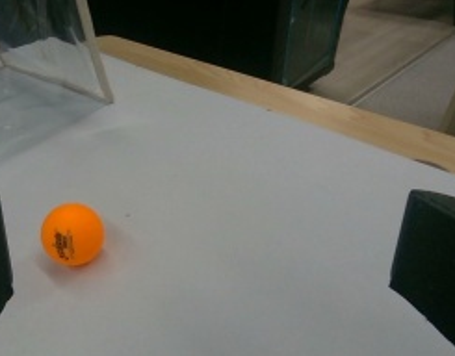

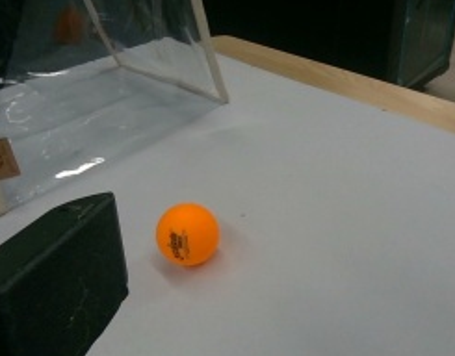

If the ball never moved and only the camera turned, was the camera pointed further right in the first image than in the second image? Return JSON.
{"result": "yes"}
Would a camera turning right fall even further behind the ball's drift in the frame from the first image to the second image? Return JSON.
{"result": "no"}
